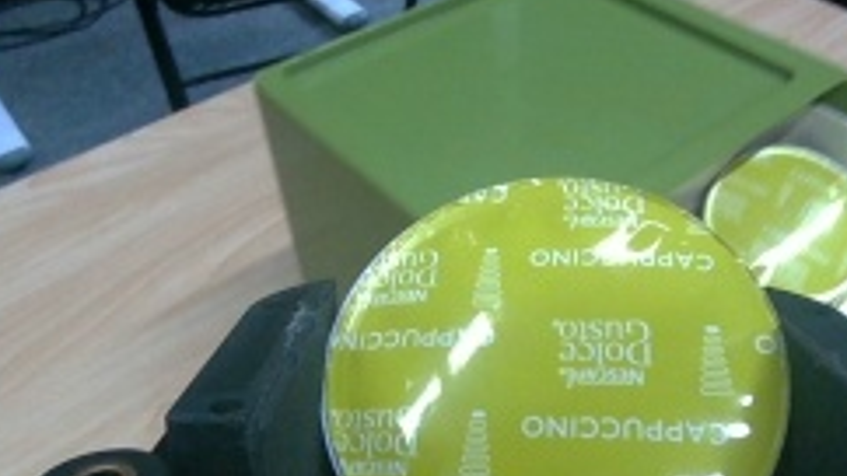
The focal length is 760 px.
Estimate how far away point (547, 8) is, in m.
0.266
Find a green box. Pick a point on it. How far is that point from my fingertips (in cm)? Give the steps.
Where the fingertips would meet: at (530, 369), depth ~ 11.4 cm
Green box: at (561, 71), depth ~ 23.9 cm
Ahead = object depth - fingertip depth = 23.9 - 11.4 = 12.5 cm
Right of the fingertips ~ 2.1 cm
Down from the fingertips ~ -8.6 cm
Total distance = sqrt(ahead**2 + right**2 + down**2) = sqrt(12.5**2 + 2.1**2 + (-8.6)**2) = 15.3 cm
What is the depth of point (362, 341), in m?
0.081
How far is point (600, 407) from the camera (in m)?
0.074
